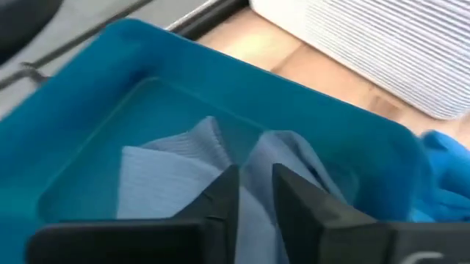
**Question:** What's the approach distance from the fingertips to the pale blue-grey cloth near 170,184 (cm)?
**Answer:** 6.3 centimeters.

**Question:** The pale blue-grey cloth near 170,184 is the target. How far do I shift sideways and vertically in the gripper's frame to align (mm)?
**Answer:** The gripper should go 62 millimeters to the left and 44 millimeters down.

